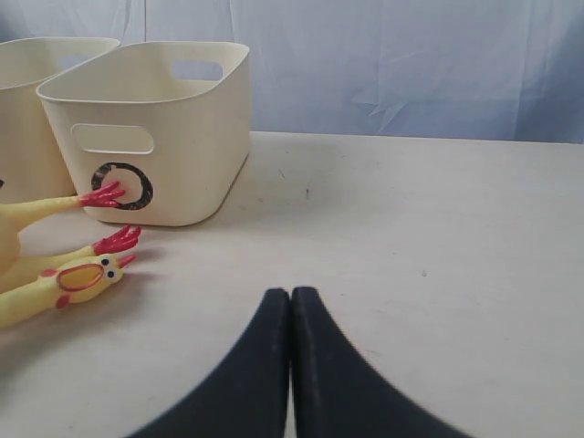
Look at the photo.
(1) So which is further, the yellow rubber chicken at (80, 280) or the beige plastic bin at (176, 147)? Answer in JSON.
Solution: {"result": "beige plastic bin"}
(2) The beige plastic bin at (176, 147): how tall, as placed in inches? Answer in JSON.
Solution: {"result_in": 5.7}
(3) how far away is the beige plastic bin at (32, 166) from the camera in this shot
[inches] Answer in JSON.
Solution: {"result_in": 19.2}
